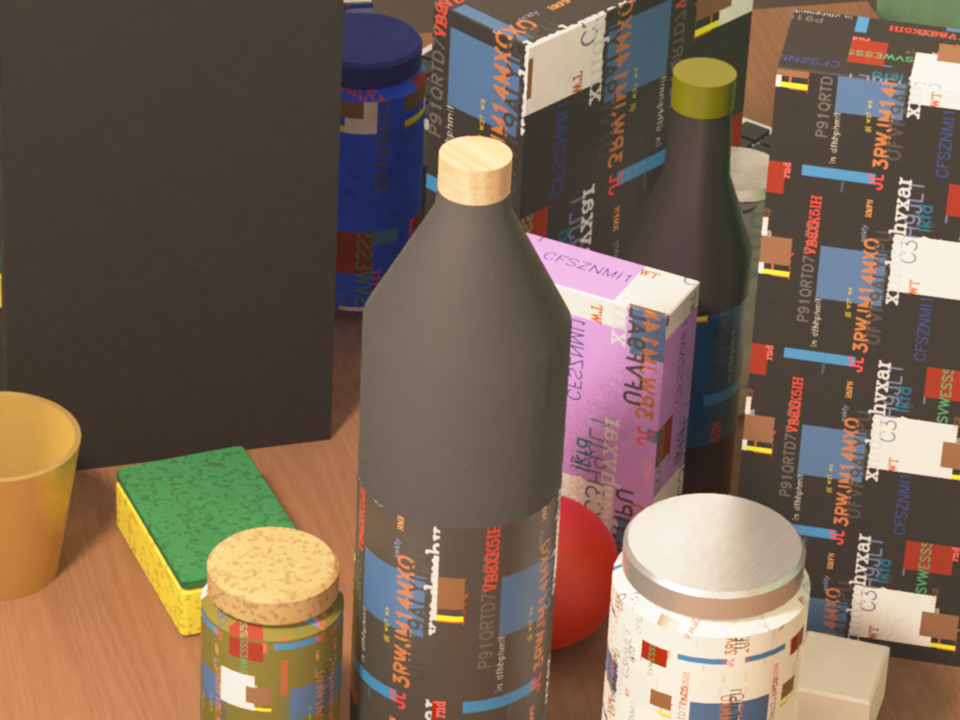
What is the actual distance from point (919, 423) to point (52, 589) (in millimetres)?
419

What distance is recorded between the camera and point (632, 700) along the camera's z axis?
1.760 m

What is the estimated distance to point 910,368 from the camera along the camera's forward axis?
181.9 centimetres

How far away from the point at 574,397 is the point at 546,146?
0.456 feet

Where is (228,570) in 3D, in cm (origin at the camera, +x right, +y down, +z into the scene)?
(-10.8, 9.0, 173.2)

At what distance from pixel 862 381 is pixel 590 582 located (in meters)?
0.156

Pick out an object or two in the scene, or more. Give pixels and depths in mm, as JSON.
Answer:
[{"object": "jar", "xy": [271, 628], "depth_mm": 1725}]

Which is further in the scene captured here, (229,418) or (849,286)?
(229,418)

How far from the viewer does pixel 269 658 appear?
5.671 ft

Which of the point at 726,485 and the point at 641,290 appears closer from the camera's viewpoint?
the point at 641,290

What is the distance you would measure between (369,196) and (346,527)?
209 mm

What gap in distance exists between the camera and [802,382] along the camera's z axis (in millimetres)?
1834

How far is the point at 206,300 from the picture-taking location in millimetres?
1976

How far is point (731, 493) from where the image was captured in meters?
2.015

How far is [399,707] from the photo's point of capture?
1759 mm

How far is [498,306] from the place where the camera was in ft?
5.453

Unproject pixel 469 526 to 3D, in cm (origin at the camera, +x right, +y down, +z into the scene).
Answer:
(-0.5, 7.0, 170.2)

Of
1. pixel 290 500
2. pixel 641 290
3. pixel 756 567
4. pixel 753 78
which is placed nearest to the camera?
pixel 756 567
